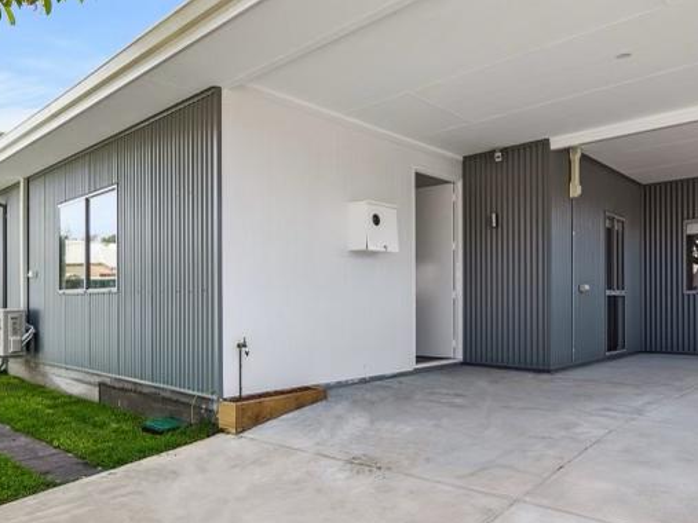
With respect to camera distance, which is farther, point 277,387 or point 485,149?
point 485,149

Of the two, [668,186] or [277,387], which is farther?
[668,186]

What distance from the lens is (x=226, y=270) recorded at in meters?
4.46

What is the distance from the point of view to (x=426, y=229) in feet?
24.5

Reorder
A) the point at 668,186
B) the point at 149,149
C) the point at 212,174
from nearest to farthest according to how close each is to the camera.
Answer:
the point at 212,174
the point at 149,149
the point at 668,186

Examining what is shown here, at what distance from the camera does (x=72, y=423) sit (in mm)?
4749

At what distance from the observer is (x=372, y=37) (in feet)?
12.9

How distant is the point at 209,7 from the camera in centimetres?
348

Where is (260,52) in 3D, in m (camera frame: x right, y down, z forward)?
(-0.60, -1.40, 3.91)

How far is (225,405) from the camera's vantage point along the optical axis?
13.8 ft

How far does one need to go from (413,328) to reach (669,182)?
16.4 ft

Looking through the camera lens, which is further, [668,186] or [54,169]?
[668,186]

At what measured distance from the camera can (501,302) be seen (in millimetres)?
6791

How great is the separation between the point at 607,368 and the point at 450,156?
3.13 metres

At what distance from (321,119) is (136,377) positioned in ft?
9.93

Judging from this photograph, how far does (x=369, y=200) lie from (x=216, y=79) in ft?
6.68

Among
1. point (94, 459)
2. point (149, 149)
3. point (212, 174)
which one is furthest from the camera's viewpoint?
point (149, 149)

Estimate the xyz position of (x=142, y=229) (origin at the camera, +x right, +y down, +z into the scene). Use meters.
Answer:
(-1.98, -0.30, 5.43)

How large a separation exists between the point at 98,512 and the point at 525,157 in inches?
223

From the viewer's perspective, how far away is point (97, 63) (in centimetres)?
447

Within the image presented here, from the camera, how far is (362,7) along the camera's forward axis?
3357mm

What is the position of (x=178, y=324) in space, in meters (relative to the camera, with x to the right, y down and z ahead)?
(-1.48, 0.55, 4.89)

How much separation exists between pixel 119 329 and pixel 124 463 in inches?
97.3
